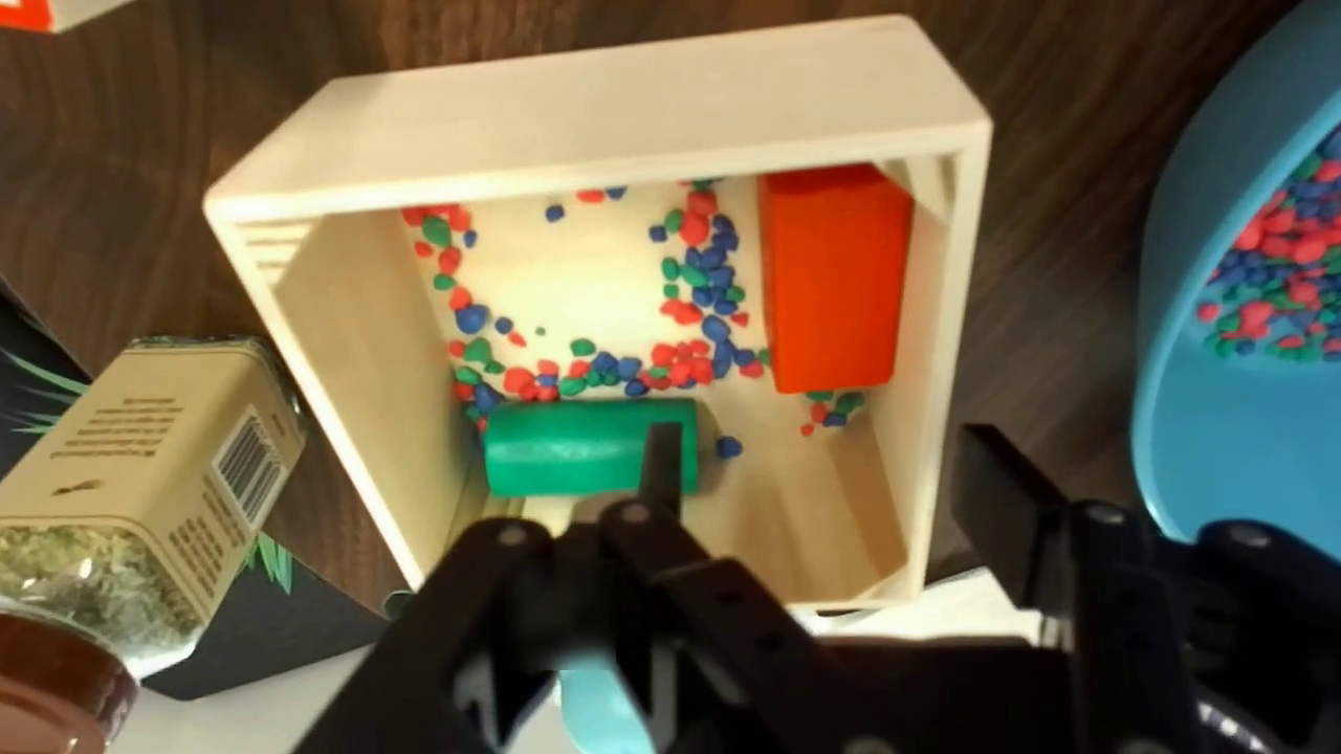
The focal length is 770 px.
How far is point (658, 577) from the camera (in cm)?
10.1
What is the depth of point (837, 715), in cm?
7.4
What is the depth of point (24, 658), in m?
0.150
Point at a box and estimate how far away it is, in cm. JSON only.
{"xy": [629, 110], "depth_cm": 14.2}
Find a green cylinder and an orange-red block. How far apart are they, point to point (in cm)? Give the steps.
Green cylinder: pixel (550, 449), depth ≈ 21.8 cm
Orange-red block: pixel (838, 278), depth ≈ 17.2 cm
Offset across the image ≈ 8.4 cm
Depth offset = 21.8 - 17.2 = 4.6 cm
Distance = √(offset across the image² + depth offset²) = √(8.4² + 4.6²) = 9.6 cm
